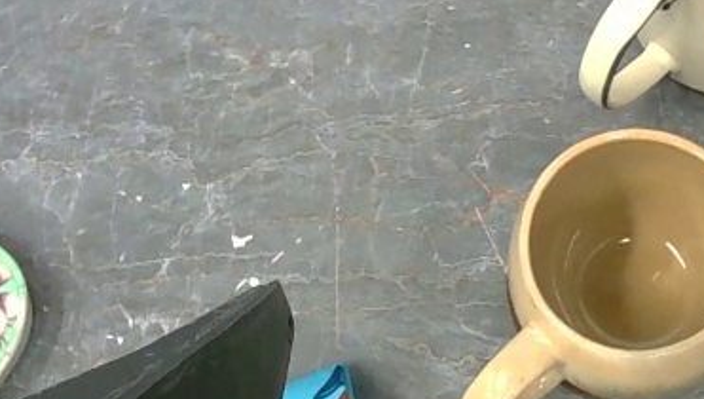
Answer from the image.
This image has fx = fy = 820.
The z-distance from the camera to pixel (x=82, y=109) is 497 mm.
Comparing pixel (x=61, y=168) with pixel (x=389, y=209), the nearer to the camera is pixel (x=389, y=209).
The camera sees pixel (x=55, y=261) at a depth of 466 mm.
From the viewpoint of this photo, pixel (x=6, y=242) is 480 mm away.
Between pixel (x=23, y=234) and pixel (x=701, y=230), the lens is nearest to pixel (x=701, y=230).
